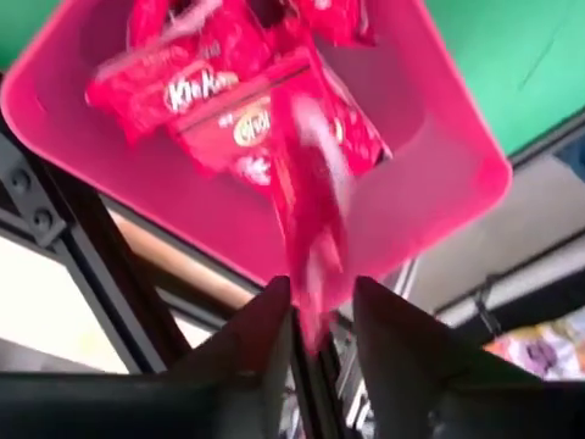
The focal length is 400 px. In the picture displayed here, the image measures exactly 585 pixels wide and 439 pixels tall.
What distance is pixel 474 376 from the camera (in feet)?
0.188

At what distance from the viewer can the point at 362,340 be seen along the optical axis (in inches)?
3.57

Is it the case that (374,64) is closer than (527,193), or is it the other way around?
(374,64)

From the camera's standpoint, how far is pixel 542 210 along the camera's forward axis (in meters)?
1.655

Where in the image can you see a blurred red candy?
(313, 232)

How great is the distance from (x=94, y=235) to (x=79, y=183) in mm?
25

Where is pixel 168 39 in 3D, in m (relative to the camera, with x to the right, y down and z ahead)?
(-0.045, -0.066, 0.142)

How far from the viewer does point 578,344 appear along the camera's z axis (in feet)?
5.330

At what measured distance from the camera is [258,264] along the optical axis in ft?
0.686

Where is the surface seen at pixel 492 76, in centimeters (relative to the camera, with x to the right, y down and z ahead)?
(11.4, -8.1, 22.9)

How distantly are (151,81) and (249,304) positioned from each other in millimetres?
104

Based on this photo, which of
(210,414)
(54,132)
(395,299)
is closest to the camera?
(210,414)

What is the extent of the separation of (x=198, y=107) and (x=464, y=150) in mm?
136

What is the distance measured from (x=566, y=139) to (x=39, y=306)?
392 millimetres

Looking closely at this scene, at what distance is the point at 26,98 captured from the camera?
0.420 feet

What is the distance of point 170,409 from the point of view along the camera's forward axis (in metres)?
0.035

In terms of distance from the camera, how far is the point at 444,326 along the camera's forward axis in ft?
0.246

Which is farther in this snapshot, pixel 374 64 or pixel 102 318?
pixel 374 64
